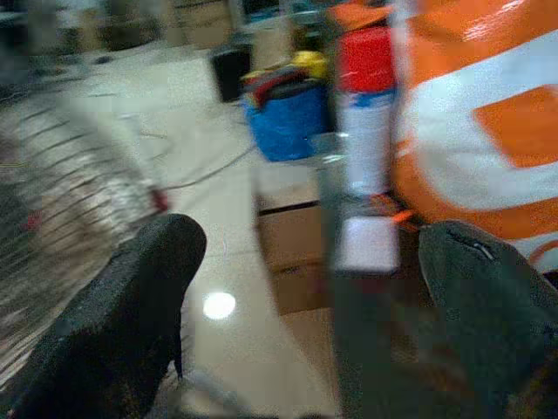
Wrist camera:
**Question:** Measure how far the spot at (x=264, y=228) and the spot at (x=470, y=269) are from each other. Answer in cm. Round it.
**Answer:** Roughly 84 cm.

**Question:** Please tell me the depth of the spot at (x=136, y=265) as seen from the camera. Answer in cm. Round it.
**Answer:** Roughly 7 cm.

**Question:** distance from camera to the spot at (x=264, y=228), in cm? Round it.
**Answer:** Roughly 91 cm.

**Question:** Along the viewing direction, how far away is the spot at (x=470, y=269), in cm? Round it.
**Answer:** Roughly 8 cm.

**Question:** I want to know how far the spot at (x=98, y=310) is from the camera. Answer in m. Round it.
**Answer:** Roughly 0.06 m.

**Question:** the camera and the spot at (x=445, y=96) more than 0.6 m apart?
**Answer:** No.

